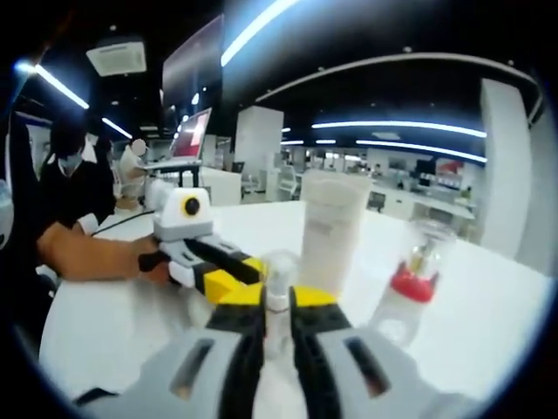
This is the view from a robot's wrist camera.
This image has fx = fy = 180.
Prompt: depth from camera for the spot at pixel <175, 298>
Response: Approx. 212 mm

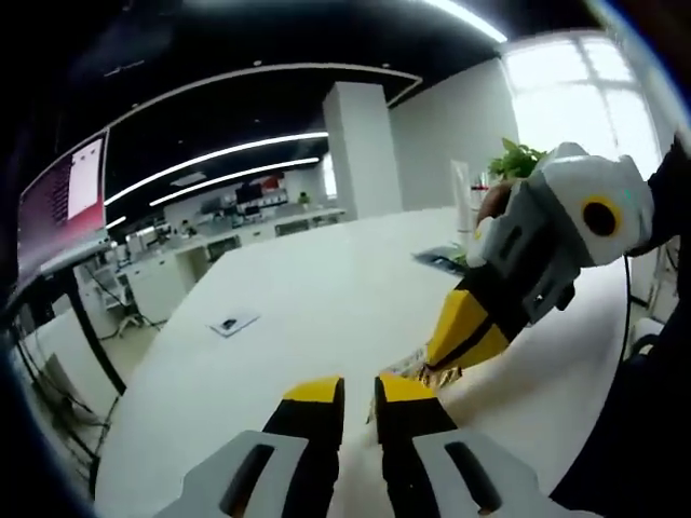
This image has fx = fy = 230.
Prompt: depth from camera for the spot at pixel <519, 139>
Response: Approx. 1710 mm

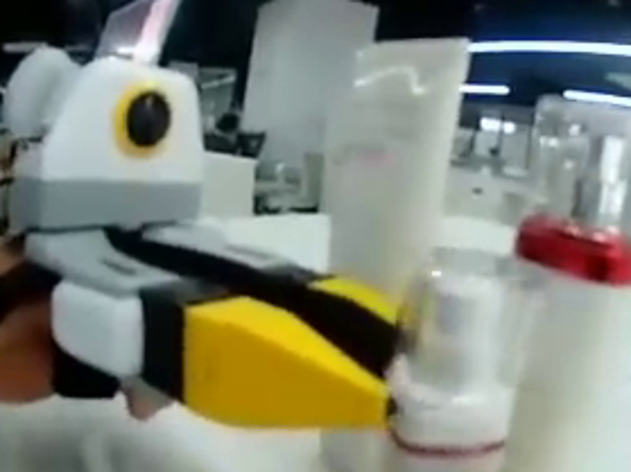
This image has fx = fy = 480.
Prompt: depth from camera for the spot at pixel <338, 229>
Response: Approx. 196 mm

